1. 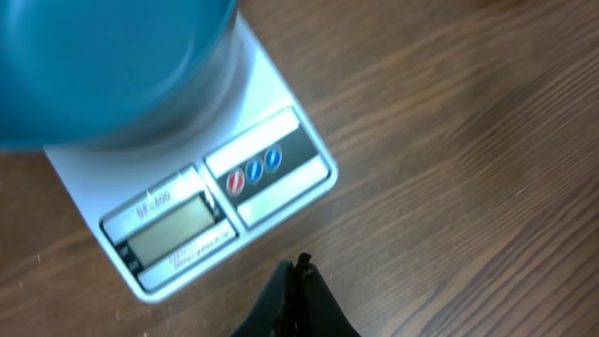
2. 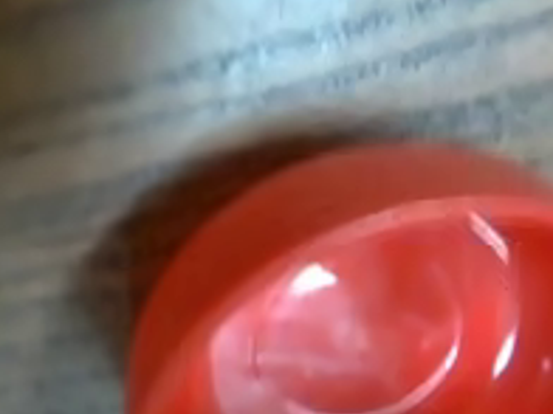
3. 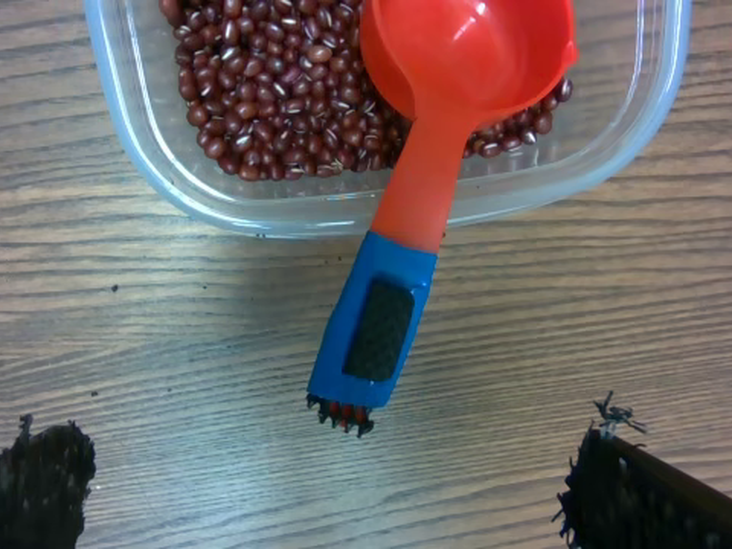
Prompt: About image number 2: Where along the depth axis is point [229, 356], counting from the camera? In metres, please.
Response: 0.119

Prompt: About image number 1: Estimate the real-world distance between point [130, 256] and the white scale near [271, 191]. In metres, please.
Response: 0.096

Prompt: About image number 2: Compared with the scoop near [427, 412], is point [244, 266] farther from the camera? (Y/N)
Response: N

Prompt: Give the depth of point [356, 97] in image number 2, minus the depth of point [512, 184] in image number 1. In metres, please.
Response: -0.113

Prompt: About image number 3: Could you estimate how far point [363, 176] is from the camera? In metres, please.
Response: 0.210

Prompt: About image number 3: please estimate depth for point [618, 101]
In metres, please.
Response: 0.218

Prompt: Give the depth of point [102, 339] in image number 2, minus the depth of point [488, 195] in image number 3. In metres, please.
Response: -0.026

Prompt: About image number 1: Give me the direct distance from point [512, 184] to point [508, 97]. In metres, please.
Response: 0.069

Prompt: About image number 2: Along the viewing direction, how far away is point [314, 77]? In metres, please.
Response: 0.115

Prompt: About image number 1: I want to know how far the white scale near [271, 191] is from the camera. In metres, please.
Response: 0.200

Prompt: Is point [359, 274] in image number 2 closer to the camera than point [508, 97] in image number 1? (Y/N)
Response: Y

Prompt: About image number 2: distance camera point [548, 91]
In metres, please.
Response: 0.122

